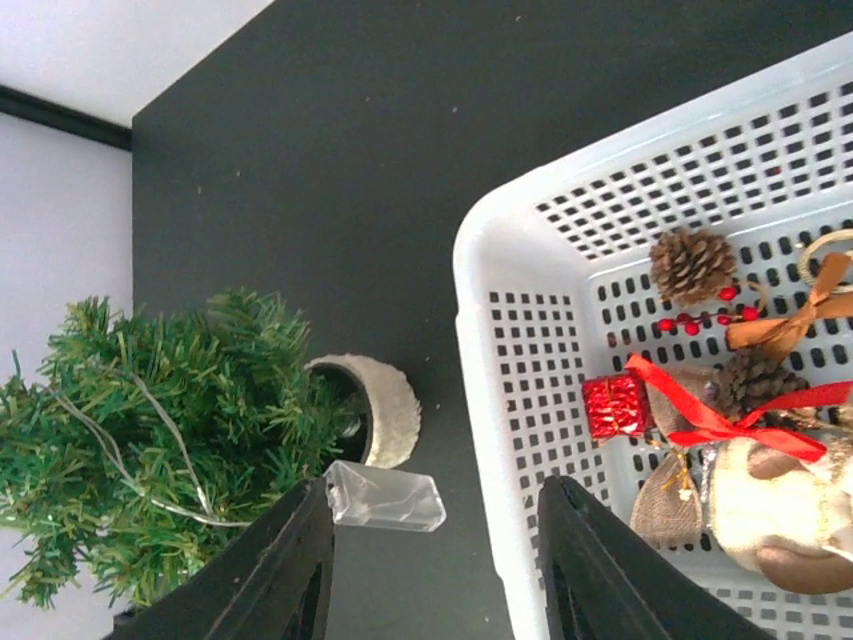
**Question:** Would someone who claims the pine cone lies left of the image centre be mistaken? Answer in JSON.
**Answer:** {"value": "yes"}

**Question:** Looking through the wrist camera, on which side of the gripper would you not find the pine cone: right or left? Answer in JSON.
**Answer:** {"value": "left"}

